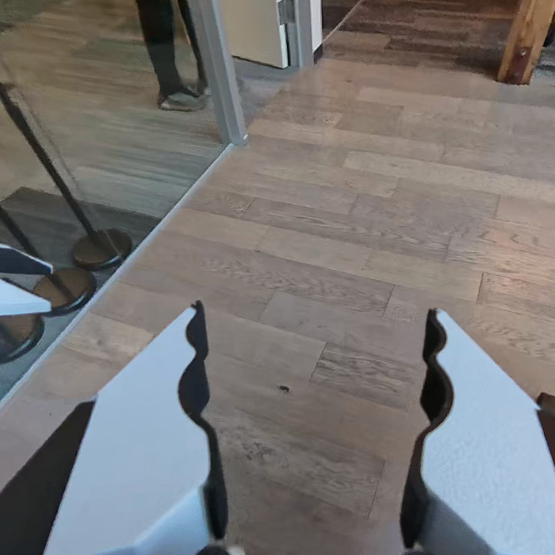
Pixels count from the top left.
greater camera distance (the point at column 539, row 376, the point at column 134, row 499)	point at column 539, row 376
the point at column 293, row 232 depth (mm)	1820
estimated 3D distance, the point at column 539, row 376 to the point at column 227, row 154 (mm)	1839
the point at column 345, row 543 observed depth (mm)	930
est. distance the point at column 345, row 543 to the point at column 293, row 232 (mm)	1247
distance the point at column 492, row 520 to the point at column 308, row 73 (mm)	3139
distance from camera to the point at column 227, row 154 (mm)	2320
the point at column 308, row 73 camera distance (mm)	2890
